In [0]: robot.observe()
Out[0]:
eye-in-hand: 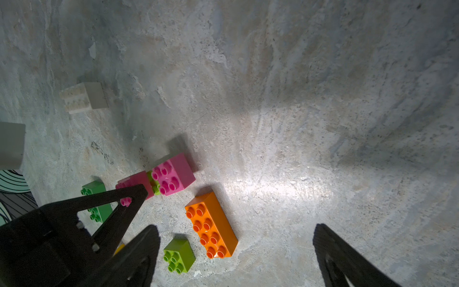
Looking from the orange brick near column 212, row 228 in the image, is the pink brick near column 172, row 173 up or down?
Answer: up
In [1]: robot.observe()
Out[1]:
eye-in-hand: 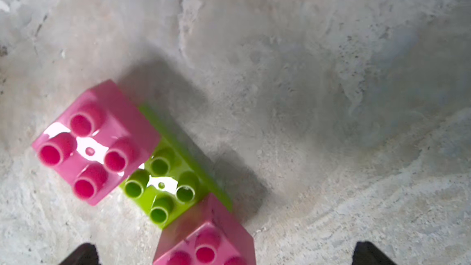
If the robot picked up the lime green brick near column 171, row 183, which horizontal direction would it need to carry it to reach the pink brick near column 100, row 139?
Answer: left
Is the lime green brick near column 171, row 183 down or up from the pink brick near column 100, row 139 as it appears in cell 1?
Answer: down
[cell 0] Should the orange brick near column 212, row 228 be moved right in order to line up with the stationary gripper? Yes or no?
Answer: Yes.
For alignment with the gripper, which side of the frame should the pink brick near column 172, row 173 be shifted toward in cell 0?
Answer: right
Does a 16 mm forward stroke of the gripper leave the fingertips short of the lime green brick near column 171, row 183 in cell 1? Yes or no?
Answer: Yes.
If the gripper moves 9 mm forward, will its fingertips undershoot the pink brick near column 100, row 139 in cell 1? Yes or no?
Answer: Yes.
